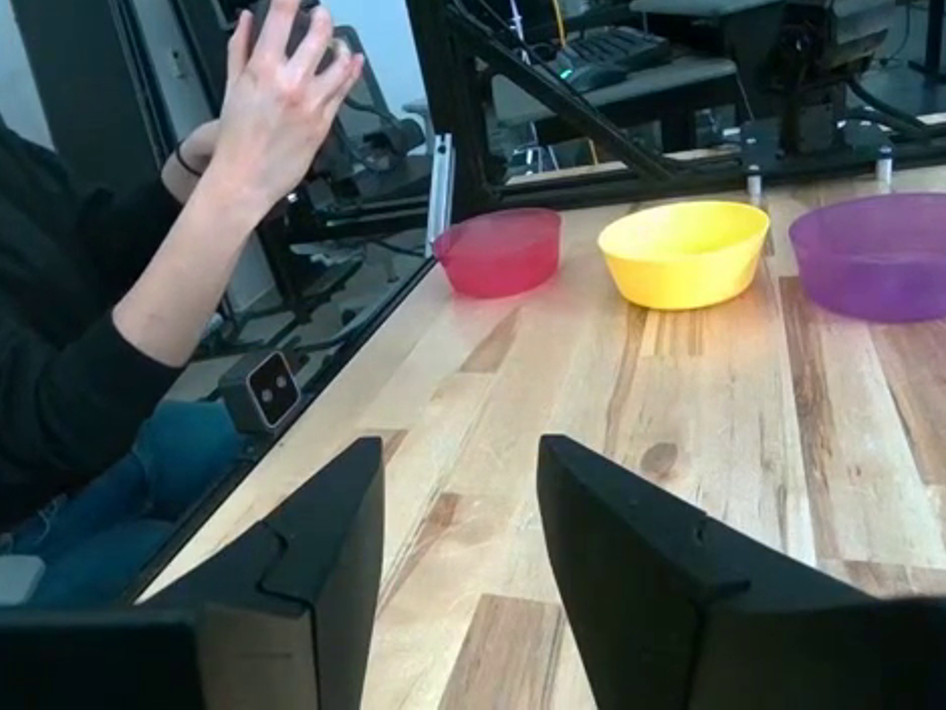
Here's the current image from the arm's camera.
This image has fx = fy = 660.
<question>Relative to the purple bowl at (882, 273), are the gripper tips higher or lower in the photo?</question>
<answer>lower</answer>
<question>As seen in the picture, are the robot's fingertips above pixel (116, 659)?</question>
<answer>yes</answer>
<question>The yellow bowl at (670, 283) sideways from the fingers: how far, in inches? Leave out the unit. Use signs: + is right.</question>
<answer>6.9</answer>
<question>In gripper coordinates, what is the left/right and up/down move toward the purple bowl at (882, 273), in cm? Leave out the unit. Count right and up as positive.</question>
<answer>[27.0, -3.6]</answer>
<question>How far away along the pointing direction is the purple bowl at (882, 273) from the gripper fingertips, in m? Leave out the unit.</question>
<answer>0.283</answer>
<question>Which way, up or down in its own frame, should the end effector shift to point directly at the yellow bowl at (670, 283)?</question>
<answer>down</answer>
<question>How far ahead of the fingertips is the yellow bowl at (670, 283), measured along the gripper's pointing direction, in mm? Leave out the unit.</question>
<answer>356</answer>
